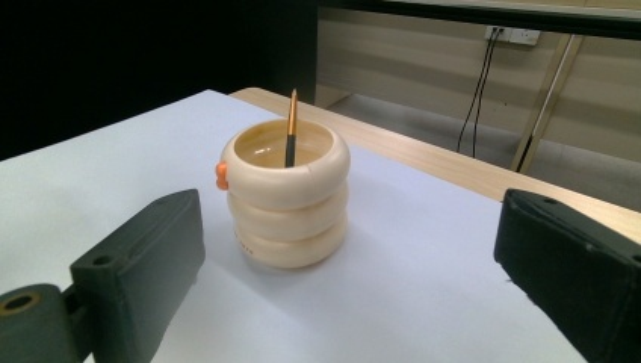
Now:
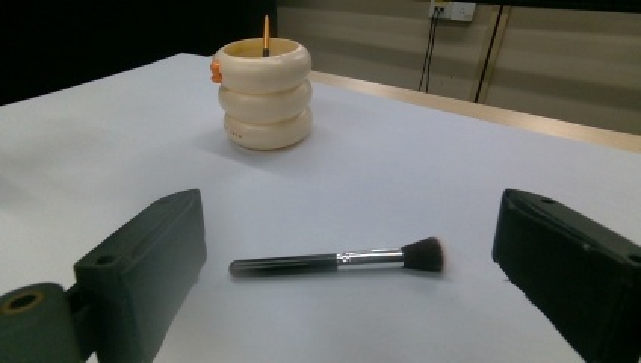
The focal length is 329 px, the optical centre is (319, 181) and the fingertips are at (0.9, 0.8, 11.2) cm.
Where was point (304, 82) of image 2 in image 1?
[338, 191]
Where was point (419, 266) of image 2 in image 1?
out of view
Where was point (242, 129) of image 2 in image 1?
[255, 244]
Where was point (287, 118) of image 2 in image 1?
[314, 235]
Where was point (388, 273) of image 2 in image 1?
out of view
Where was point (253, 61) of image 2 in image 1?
[271, 171]
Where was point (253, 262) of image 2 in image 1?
out of view
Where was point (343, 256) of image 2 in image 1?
out of view
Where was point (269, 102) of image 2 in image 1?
[291, 219]
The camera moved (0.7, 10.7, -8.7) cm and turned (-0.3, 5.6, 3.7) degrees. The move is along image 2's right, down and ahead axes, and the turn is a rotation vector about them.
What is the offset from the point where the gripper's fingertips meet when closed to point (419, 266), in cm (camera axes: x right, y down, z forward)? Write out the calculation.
Match in image 1: out of view, so can't triangulate
Estimated depth ~ 22.6 cm
Right of the camera = (x - centre x) * depth / focal length = (419 - 319) * 22.6 / 329 = 6.9 cm
Down from the camera = (y - centre y) * depth / focal length = (266 - 181) * 22.6 / 329 = 5.8 cm
From the fingertips = (right, down, depth) - fingertips = (6.9, 5.8, 22.6) - (0.9, 0.8, 11.2) = (6.0, 5.0, 11.4) cm
Between the fingers? no
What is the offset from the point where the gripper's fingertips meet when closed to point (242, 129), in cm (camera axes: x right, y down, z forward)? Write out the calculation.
Match in image 1: (255, 244)
Lens distortion: small
With the camera's turn undone = (255, 244) rotated by (0.3, -5.6, -3.7) degrees = (225, 249)
Shift in y = 249 - 129 = 120 px
Pixels from centre = 249 - 181 = 68 px
Depth = (focal length * move down - pixels from centre * move ahead) / shift = (329 * 10.7 - 68 * (-8.7)) / 120 = (3520.3 - (-591.6)) / 120 = 4111.9 / 120 = 34.3 cm
Right of the camera = (x - centre x) * depth / focal length = (242 - 319) * 34.3 / 329 = -8.0 cm
Down from the camera = (y - centre y) * depth / focal length = (129 - 181) * 34.3 / 329 = -5.4 cm
From the fingertips = (right, down, depth) - fingertips = (-8.0, -5.4, 34.3) - (0.9, 0.8, 11.2) = (-8.9, -6.2, 23.1) cm
Between the fingers? no
